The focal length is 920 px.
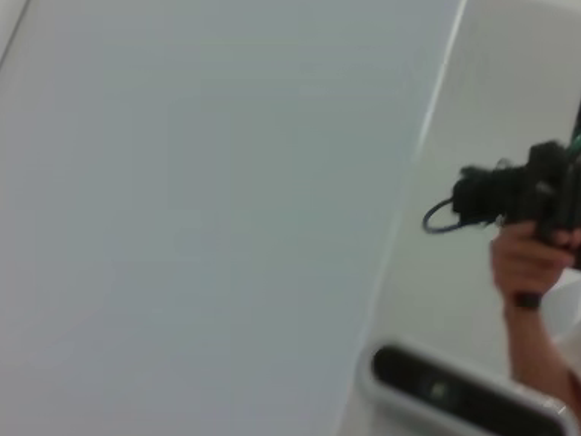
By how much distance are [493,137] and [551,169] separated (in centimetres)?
113.5

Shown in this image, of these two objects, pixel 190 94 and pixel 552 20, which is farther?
pixel 552 20

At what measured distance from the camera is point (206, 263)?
0.812 meters

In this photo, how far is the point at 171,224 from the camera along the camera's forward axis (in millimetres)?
819

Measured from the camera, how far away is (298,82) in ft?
2.787

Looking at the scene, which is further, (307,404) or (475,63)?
(475,63)

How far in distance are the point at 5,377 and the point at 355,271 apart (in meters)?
0.311

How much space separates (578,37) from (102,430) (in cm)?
164.6

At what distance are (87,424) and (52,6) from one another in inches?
15.07

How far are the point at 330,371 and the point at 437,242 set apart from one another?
3.997 feet

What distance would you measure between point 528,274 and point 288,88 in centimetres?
30.6

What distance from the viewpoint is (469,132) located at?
203.7cm

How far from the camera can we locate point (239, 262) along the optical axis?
2.665 feet

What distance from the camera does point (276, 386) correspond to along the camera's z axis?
79.1cm

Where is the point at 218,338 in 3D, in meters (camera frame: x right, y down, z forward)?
(-0.062, 0.103, 0.798)

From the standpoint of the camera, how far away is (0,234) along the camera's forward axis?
816mm

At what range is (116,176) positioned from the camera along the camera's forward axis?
2.715ft

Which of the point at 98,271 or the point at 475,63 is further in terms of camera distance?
the point at 475,63

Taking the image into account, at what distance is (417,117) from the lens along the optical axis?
0.845 metres

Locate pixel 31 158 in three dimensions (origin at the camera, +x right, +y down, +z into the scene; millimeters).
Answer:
(-232, -53, 831)

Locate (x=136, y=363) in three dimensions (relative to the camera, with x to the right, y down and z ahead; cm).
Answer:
(-13.1, 12.4, 79.3)
